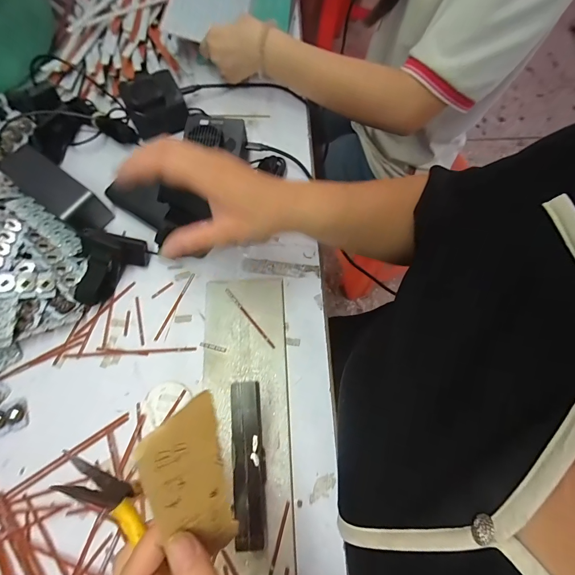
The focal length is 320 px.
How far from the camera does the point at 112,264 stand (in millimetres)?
376

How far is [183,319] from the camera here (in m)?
0.381

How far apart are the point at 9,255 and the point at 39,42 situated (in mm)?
393

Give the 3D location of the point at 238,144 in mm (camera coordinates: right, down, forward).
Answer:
(-62, -183, 413)

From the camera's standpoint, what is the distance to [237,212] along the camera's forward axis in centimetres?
26.7

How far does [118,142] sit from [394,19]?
1.510 feet

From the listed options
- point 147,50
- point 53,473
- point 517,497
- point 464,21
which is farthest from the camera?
point 147,50

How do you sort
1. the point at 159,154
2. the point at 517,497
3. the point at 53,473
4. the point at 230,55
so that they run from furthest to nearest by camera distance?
1. the point at 230,55
2. the point at 53,473
3. the point at 159,154
4. the point at 517,497

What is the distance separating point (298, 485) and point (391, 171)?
2.004 ft

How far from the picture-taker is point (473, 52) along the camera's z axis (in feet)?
1.236

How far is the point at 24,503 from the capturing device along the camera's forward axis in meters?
0.317

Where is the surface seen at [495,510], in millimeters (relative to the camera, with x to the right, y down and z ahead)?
(107, 115, 166)

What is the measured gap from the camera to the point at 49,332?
1.199 feet

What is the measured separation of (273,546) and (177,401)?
0.164m

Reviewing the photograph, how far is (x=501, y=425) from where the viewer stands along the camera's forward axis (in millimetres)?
177

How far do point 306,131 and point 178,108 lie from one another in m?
0.180

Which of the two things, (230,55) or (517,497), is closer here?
(517,497)

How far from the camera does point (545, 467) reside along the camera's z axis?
152mm

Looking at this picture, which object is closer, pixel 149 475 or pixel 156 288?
pixel 149 475

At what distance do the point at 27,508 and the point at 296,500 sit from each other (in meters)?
0.265

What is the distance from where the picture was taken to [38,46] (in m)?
0.519

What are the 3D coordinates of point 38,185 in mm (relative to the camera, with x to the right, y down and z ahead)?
(-295, -121, 381)

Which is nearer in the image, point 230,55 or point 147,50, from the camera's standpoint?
point 230,55
